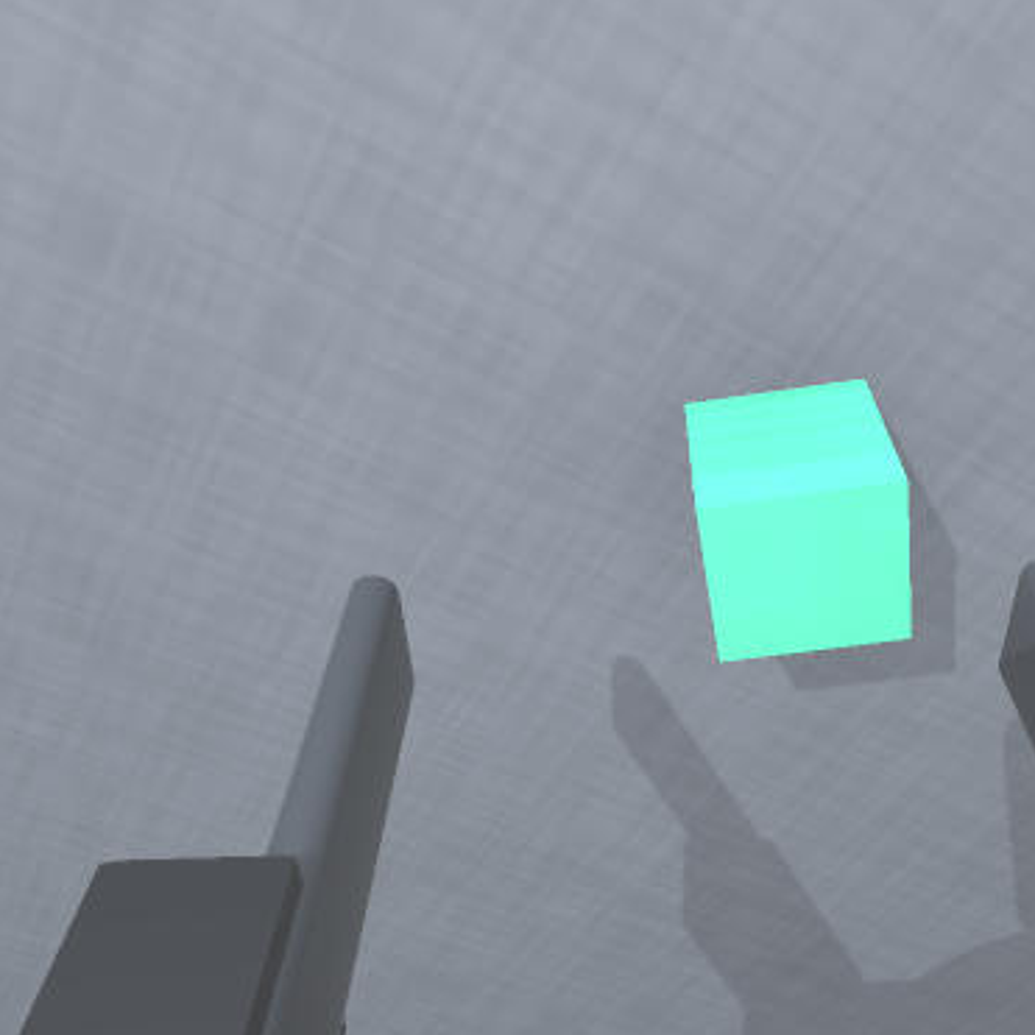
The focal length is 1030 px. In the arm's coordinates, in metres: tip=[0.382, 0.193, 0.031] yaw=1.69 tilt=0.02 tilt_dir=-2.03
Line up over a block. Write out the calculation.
Block: at (802, 520)
Spot straight below the gripper: (687, 425)
Offset right in the image ~ 0.014 m
Offset up in the image ~ 0.002 m
Image right, in the arm's axes = (cos(yaw), sin(yaw)) = (cos(1.69), sin(1.69)) = (-0.119, 0.993)
Image up, in the arm's axes = (-sin(yaw), cos(yaw)) = (-0.993, -0.119)
Move = offset right * image right + offset up * image up = 0.014 * (-0.119, 0.993) + 0.002 * (-0.993, -0.119) = (-0.004, 0.014) m
Goal = tip + move = (0.382, 0.193) + (-0.004, 0.014) = (0.378, 0.207) m
Length of the move = sqrt((-0.004)**2 + 0.014**2) = 0.015 m
Lined up before the move (within 0.02 m)? 0.015 < 0.02, so yes
